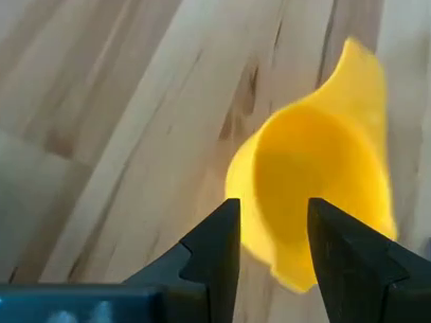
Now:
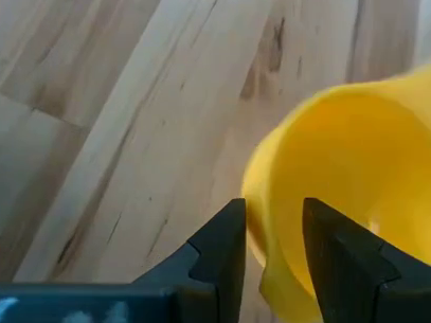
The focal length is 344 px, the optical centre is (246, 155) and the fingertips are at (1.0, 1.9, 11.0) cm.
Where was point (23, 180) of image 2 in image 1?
[40, 211]
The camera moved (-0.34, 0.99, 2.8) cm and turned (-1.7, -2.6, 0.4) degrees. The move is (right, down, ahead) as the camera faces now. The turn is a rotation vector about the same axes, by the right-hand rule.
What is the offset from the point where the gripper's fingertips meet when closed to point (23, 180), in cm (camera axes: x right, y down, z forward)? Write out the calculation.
Match in image 1: (40, 211)
Lens distortion: small
With the camera's turn undone = (40, 211) rotated by (1.7, 2.6, -0.4) degrees = (62, 201)
Parallax in x = 62 - 23 = 39 px
Pixels from centre = 62 - 246 = -184 px
Depth = (focal length × move right - pixels from centre × move ahead) / parallax = (344 × (-0.34) - (-184) × 2.8) / 39 = (-116.96 - (-515.2)) / 39 = 398.24 / 39 = 10.2 cm
Right of the camera = (x - centre x) × depth / focal length = (23 - 246) × 10.2 / 344 = -6.6 cm
Down from the camera = (y - centre y) × depth / focal length = (180 - 155) × 10.2 / 344 = 0.7 cm
From the fingertips = (right, down, depth) - fingertips = (-6.6, 0.7, 10.2) - (1.0, 1.9, 11.0) = (-7.6, -1.2, -0.8) cm
Between the fingers? no
